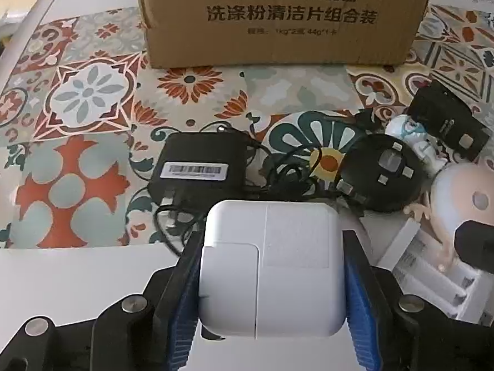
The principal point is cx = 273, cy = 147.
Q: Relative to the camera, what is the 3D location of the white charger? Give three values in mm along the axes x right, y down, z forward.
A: 0, 33, 93
